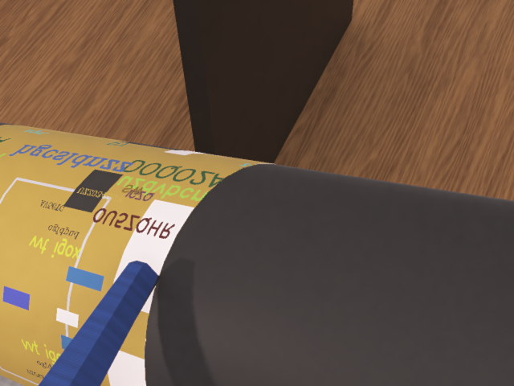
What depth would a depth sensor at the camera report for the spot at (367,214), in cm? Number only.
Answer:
18.8
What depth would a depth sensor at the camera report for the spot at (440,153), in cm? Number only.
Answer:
176.4
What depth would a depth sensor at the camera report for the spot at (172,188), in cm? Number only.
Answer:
21.9
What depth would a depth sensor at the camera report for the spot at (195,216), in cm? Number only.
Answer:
20.7
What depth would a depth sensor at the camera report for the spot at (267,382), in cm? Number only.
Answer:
18.0
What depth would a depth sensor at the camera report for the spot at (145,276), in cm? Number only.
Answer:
19.4
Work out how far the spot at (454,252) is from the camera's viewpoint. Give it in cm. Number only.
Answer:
17.0
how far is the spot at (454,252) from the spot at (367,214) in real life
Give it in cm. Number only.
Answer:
2.5
